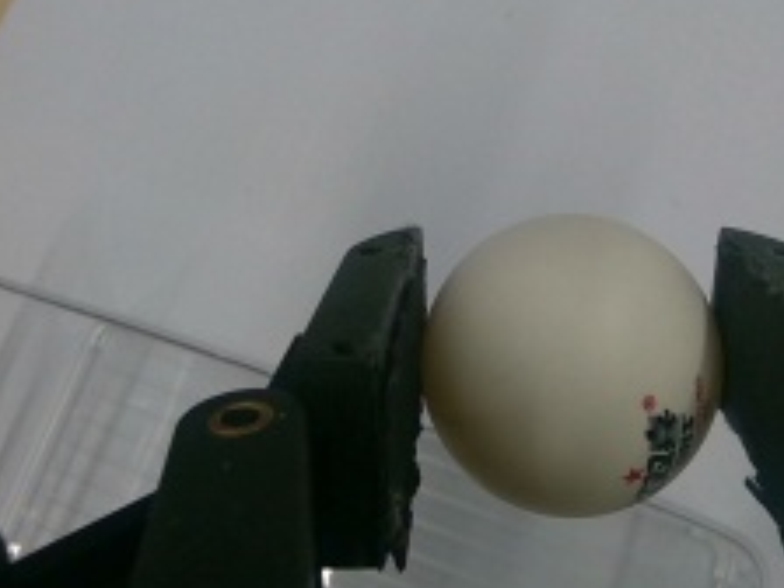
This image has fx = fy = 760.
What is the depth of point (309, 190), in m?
0.311
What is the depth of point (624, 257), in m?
0.083
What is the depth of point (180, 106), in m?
0.336
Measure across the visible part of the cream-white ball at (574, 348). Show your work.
Actual span ≈ 3.3 cm
Opposite edges: (574, 215), (574, 516)
Span in the image = 516 − 215 = 301 px
